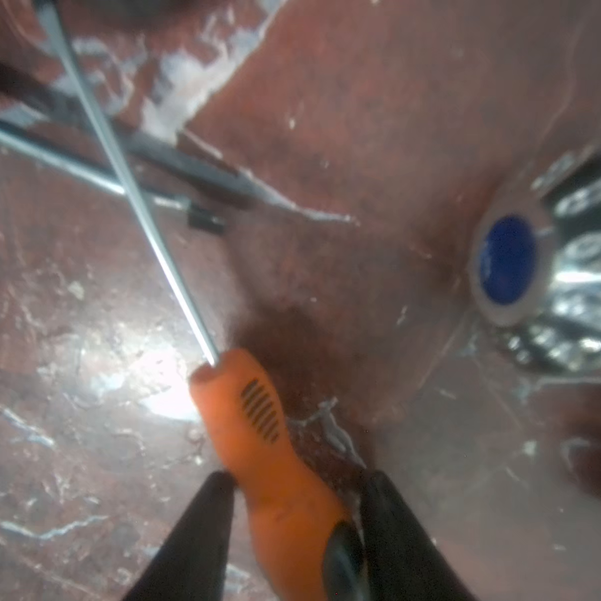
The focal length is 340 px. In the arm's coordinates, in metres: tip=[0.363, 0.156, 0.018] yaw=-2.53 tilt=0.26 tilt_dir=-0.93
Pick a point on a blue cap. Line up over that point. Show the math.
Blue cap: pixel (507, 261)
Spot straight below the gripper: (297, 489)
Offset right in the image ≈ 0.037 m
Offset up in the image ≈ 0.062 m
Image right, in the arm's axes = (cos(yaw), sin(yaw)) = (cos(-2.53), sin(-2.53)) = (-0.819, -0.574)
Image up, in the arm's axes = (-sin(yaw), cos(yaw)) = (0.574, -0.819)
Move = offset right × image right + offset up × image up = 0.037 × (-0.819, -0.574) + 0.062 × (0.574, -0.819) = (0.005, -0.072) m
Goal = tip + move = (0.363, 0.156) + (0.005, -0.072) = (0.368, 0.084) m
Distance to move = √(0.005² + (-0.072)²) = 0.072 m
Lined up to begin with (within 0.02 m)? 0.072 ≥ 0.02, so no
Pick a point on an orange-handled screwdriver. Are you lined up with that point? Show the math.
Orange-handled screwdriver: pixel (265, 432)
Spot straight below the gripper: (297, 489)
Offset right in the image ≈ -0.008 m
Offset up in the image ≈ 0.022 m
Image right, in the arm's axes = (cos(yaw), sin(yaw)) = (cos(-2.53), sin(-2.53)) = (-0.819, -0.574)
Image up, in the arm's axes = (-sin(yaw), cos(yaw)) = (0.574, -0.819)
Move = offset right × image right + offset up × image up = -0.008 × (-0.819, -0.574) + 0.022 × (0.574, -0.819) = (0.019, -0.013) m
Goal = tip + move = (0.363, 0.156) + (0.019, -0.013) = (0.382, 0.143) m
Distance to move = √(0.019² + (-0.013)²) = 0.023 m
Lined up (within 0.02 m)? 0.023 ≥ 0.02, so no
